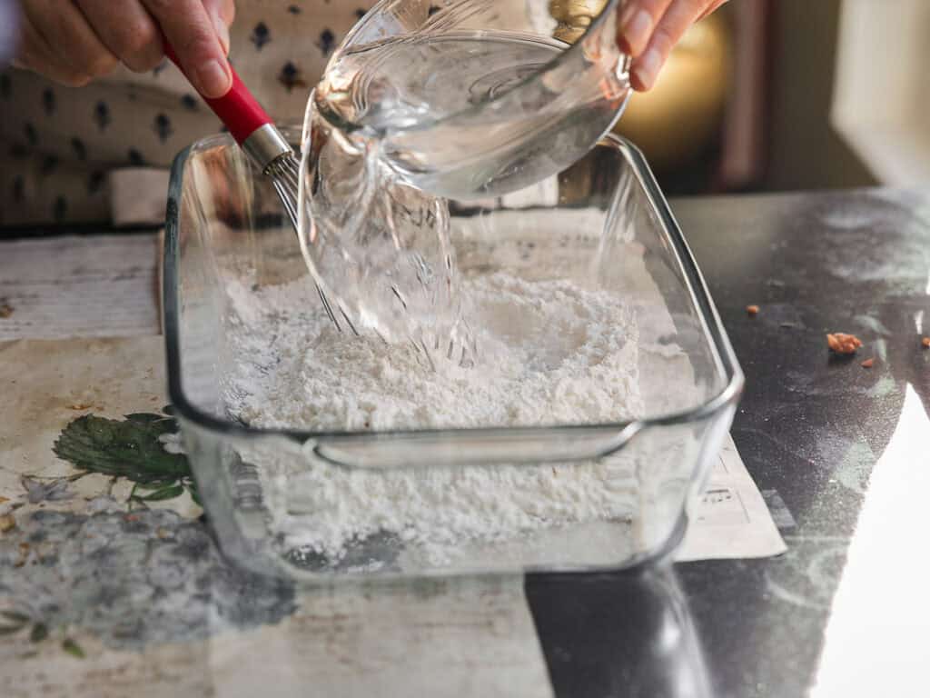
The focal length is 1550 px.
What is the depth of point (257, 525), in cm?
53.4
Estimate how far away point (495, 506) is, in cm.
54.4
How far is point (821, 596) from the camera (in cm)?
55.8
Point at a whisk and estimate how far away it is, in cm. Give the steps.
Position in the image: (262, 151)
Opposite edges: (164, 42), (357, 333)
Apparent size = sqrt((357 - 164)**2 + (333 - 42)**2) = 349 px
Physical size ~ 14.4 cm
Distance = focal length * physical size / apparent size = 1550 * 14.4 / 349 = 64.0 cm
